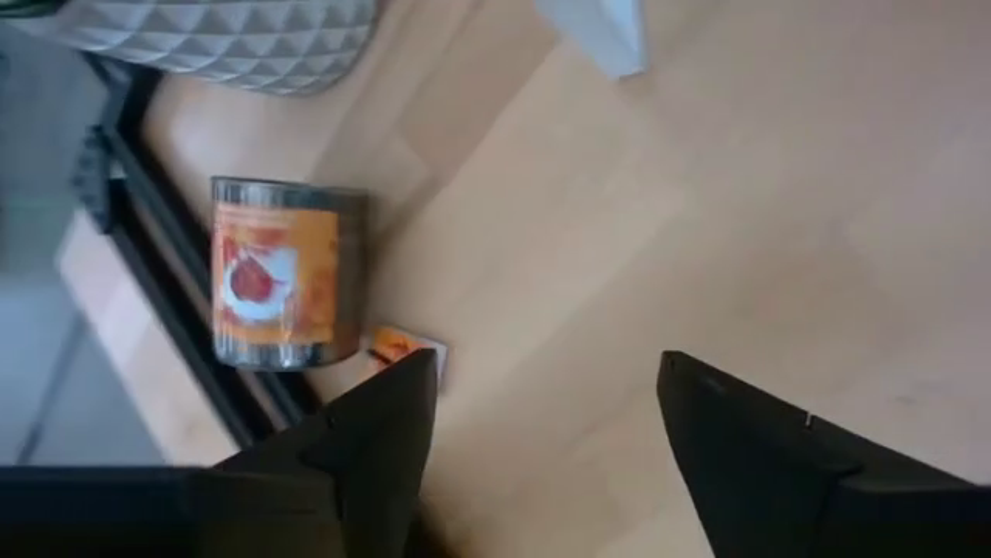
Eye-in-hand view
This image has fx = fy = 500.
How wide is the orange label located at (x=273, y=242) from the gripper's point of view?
0.059 m, roughly.
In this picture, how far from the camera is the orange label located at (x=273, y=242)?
Roughly 0.242 m from the viewpoint.
